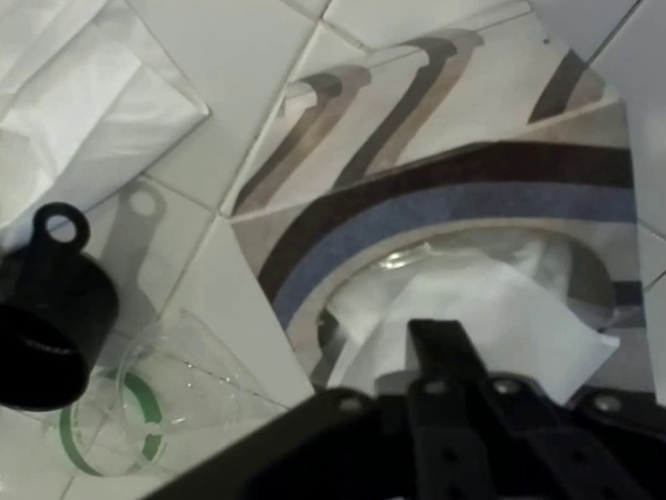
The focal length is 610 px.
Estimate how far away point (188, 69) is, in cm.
28.8
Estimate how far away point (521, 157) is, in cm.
16.3
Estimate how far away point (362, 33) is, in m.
0.27
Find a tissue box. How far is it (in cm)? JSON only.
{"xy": [449, 138], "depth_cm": 16.9}
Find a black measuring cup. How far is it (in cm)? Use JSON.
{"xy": [21, 339], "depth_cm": 36.8}
